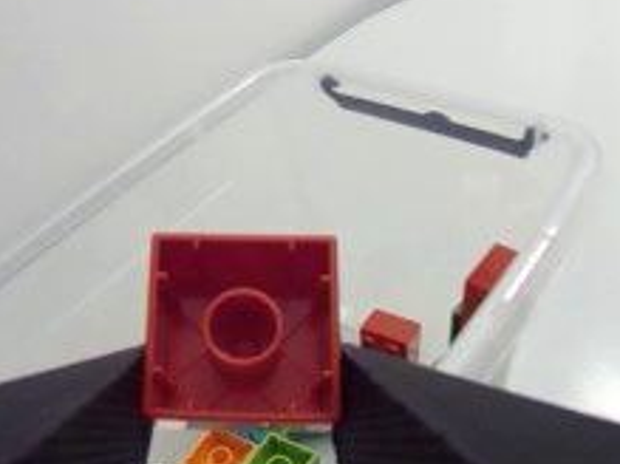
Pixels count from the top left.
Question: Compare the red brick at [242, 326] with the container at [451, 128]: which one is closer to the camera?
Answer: red brick

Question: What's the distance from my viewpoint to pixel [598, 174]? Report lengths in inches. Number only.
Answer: 9.1

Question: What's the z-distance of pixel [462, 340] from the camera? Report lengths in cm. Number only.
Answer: 18.4

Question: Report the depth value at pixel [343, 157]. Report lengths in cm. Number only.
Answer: 34.5

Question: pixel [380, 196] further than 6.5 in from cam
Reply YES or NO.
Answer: YES.

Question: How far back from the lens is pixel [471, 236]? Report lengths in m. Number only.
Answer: 0.324

